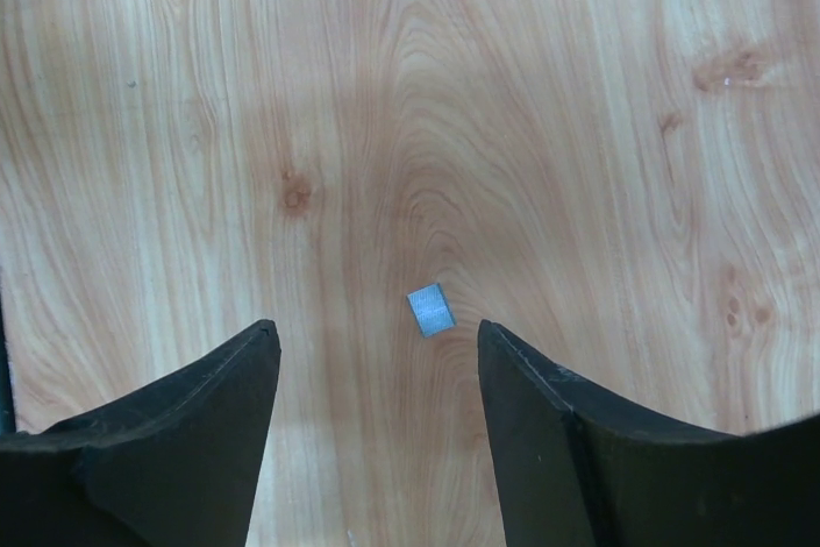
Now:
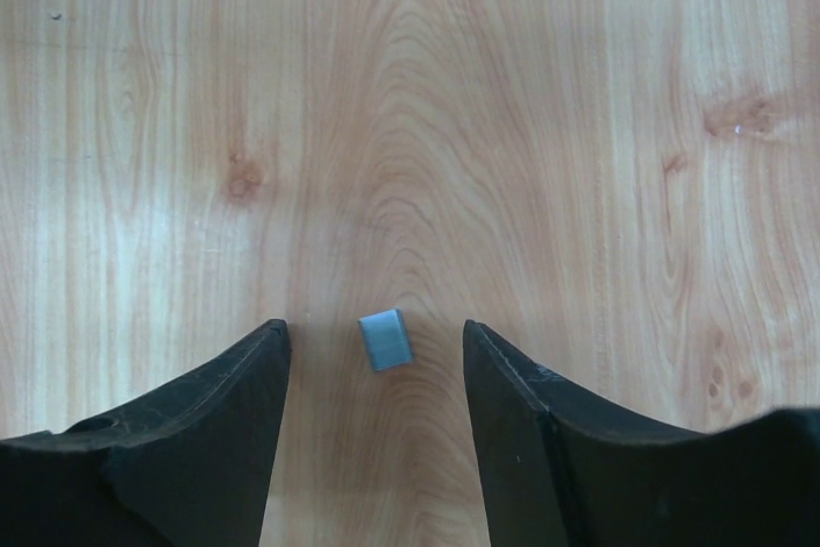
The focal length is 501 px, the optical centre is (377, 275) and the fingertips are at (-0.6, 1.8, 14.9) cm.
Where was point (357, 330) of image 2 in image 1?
[405, 304]
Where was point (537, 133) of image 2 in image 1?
[541, 114]
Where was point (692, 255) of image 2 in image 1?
[697, 201]
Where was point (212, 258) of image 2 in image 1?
[279, 261]
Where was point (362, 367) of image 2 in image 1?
[414, 334]
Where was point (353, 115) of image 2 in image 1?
[379, 125]
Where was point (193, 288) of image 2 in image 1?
[268, 286]
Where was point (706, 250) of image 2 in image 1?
[710, 195]
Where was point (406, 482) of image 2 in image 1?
[464, 428]
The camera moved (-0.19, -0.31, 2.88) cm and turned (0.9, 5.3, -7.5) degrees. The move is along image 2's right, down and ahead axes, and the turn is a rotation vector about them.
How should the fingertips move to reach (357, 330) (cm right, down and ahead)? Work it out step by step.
In image 1: (405, 304)
Lens distortion: small
Without the rotation = (405, 304) rotated by (-0.9, -5.3, 7.5) degrees = (354, 312)
Disparity in y = 312 - 330 = -18 px
Pixels from centre = 312 - 275 = 37 px
Depth = (focal length * move down - pixels from centre * move ahead) / disparity = (501 * (-0.31) - 37 * 2.88) / (-18) = (-155.31 - 106.56) / (-18) = -261.87 / (-18) = 14.5 cm
Right of the camera = (x - centre x) * depth / focal length = (357 - 377) * 14.5 / 501 = -0.6 cm
Down from the camera = (y - centre y) * depth / focal length = (330 - 275) * 14.5 / 501 = 1.6 cm
Offset = (right, down, depth) - fingertips = (-0.6, 1.6, 14.5) - (-0.6, 1.8, 14.9) = (0.0, -0.2, -0.4) cm
Between the fingers? yes
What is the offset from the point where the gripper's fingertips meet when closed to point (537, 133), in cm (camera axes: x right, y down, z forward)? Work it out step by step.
In image 1: (541, 114)
Lens distortion: small
Without the rotation = (541, 114) rotated by (-0.9, -5.3, 7.5) degrees = (509, 146)
Disparity in x = 509 - 537 = -28 px
Pixels from centre = 509 - 377 = 132 px
Depth = (focal length * move right - pixels from centre * move ahead) / disparity = (501 * (-0.19) - 132 * 2.88) / (-28) = (-95.19 - 380.16) / (-28) = -475.35 / (-28) = 17.0 cm
Right of the camera = (x - centre x) * depth / focal length = (537 - 377) * 17.0 / 501 = 5.4 cm
Down from the camera = (y - centre y) * depth / focal length = (133 - 275) * 17.0 / 501 = -4.8 cm
Offset = (right, down, depth) - fingertips = (5.4, -4.8, 17.0) - (-0.6, 1.8, 14.9) = (6.0, -6.6, 2.1) cm
Between the fingers? no
